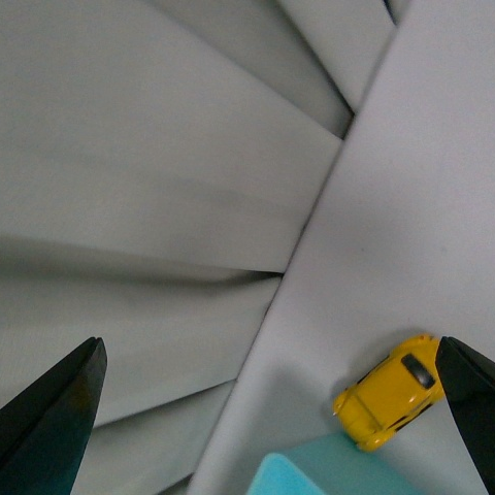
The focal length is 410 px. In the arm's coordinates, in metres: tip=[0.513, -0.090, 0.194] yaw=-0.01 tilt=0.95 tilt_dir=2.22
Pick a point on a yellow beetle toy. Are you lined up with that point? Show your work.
Yellow beetle toy: at (390, 390)
Where the gripper would land if lowered straight down: (471, 335)
Offset right in the picture ≈ -0.048 m
Offset up in the picture ≈ -0.040 m
Picture right, in the arm's axes = (cos(yaw), sin(yaw)) = (cos(-0.01), sin(-0.01)) = (1.000, -0.010)
Picture up, in the arm's axes = (-sin(yaw), cos(yaw)) = (0.010, 1.000)
Move = offset right * picture right + offset up * picture up = -0.048 * (1.000, -0.010) + (-0.040) * (0.010, 1.000) = (-0.048, -0.040) m
Target = tip + move = (0.513, -0.090) + (-0.048, -0.040) = (0.465, -0.130) m
Length of the move = sqrt((-0.048)^2 + (-0.040)^2) = 0.062 m
Lined up (within 0.02 m)? 0.062 >= 0.02, so no
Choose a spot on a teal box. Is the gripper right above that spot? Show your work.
Teal box: at (310, 469)
Where the gripper would land if lowered straight down: (471, 335)
Offset right in the picture ≈ -0.085 m
Offset up in the picture ≈ -0.091 m
Picture right, in the arm's axes = (cos(yaw), sin(yaw)) = (cos(-0.01), sin(-0.01)) = (1.000, -0.010)
Picture up, in the arm's axes = (-sin(yaw), cos(yaw)) = (0.010, 1.000)
Move = offset right * picture right + offset up * picture up = -0.085 * (1.000, -0.010) + (-0.091) * (0.010, 1.000) = (-0.086, -0.090) m
Target = tip + move = (0.513, -0.090) + (-0.086, -0.090) = (0.427, -0.180) m
Length of the move = sqrt((-0.086)^2 + (-0.090)^2) = 0.124 m
Lined up (within 0.02 m)? 0.124 >= 0.02, so no
